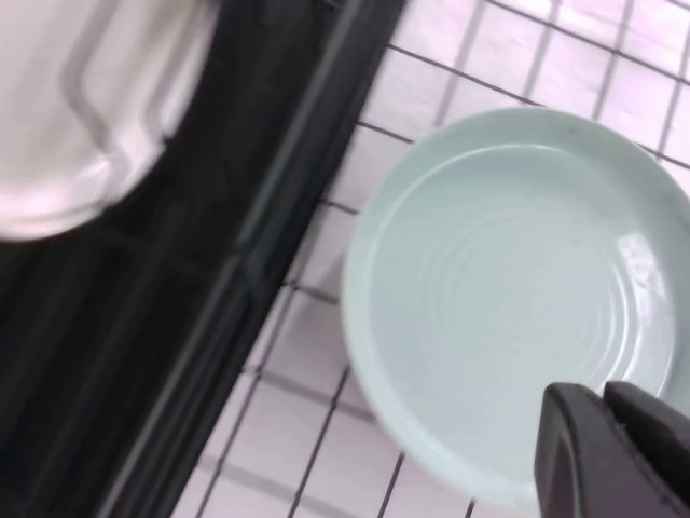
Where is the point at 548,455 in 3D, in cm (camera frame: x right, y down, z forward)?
(3.4, 3.2, 11.1)

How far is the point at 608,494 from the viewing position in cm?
7.9

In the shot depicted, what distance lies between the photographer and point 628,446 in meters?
0.091

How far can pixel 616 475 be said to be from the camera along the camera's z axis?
84 mm

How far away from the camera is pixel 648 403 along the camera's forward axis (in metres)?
0.105

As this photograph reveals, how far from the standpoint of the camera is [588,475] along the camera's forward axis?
8.4 cm

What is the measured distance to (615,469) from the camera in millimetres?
85

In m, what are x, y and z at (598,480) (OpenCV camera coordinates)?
(0.031, 0.027, 0.083)

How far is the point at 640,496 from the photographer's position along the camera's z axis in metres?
0.079

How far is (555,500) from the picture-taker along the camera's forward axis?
10.5 centimetres

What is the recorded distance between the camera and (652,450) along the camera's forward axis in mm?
97
